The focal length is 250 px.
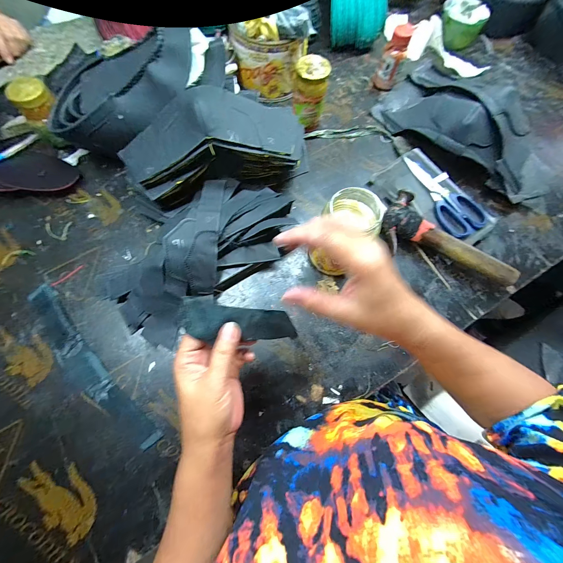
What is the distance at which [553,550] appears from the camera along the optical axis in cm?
13.8

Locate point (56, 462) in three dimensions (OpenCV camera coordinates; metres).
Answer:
(-0.287, 0.231, 0.325)

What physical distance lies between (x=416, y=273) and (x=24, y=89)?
2.318ft

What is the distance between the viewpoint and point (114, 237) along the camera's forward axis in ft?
1.412

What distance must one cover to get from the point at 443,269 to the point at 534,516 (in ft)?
1.133

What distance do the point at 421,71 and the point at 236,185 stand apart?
0.492m

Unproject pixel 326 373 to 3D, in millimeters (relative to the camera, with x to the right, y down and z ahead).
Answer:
(66, 134, 371)

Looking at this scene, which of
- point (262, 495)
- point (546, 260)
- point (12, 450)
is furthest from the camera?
point (546, 260)

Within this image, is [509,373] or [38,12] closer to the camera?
[509,373]

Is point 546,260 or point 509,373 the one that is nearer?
point 509,373

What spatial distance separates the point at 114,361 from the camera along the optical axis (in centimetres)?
36.8

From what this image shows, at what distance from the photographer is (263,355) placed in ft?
1.231

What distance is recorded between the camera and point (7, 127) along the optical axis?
1.550 feet

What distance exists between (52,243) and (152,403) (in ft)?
1.035

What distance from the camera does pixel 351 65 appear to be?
59.6 cm

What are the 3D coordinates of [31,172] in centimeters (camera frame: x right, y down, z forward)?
(-44.4, -19.4, 45.2)

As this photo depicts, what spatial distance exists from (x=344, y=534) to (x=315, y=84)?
0.577 metres

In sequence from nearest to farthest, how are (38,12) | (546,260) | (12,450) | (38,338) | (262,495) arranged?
1. (262,495)
2. (12,450)
3. (38,338)
4. (546,260)
5. (38,12)

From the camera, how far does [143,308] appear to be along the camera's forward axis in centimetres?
37.8

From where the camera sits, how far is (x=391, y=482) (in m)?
0.190

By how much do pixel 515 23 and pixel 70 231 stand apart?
1.080 metres

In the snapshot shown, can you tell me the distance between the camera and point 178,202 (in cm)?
42.5

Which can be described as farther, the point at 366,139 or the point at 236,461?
the point at 366,139
